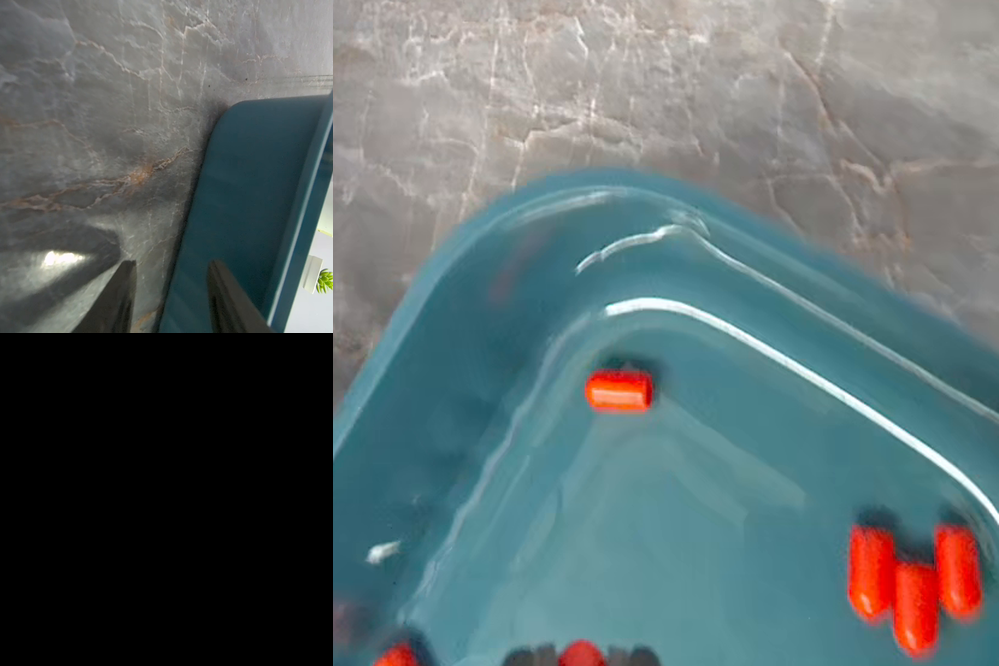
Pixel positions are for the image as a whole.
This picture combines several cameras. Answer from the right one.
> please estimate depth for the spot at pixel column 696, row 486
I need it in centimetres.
Around 22.1 centimetres.
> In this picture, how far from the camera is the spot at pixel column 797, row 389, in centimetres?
It's roughly 21.9 centimetres from the lens.
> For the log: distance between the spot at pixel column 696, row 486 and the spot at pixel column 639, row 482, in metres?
Just about 0.015 metres.
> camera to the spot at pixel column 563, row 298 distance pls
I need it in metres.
0.226 metres or so.
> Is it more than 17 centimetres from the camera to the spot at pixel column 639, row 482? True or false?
True.
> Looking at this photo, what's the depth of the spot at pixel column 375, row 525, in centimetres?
That's 20.1 centimetres.
